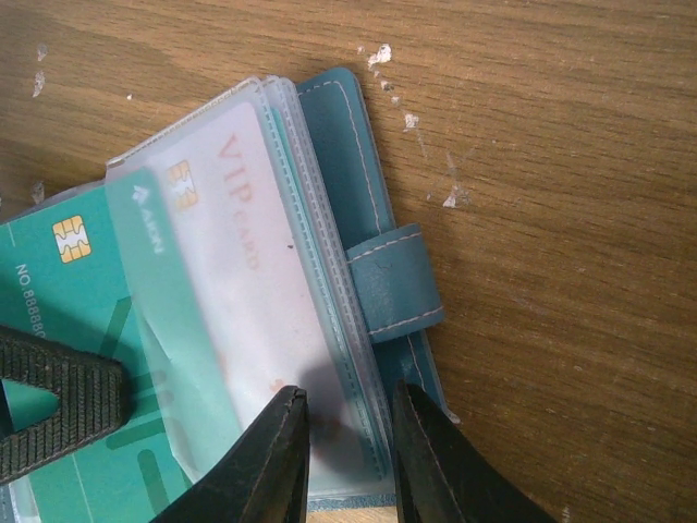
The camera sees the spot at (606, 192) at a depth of 8.6 cm.
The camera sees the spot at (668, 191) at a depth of 8.2 cm.
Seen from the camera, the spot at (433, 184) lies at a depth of 9.8 cm.
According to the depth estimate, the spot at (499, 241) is 9.3 cm from the camera.
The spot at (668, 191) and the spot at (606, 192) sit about 1.1 cm from each other.
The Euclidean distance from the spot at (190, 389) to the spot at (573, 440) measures 8.9 cm.
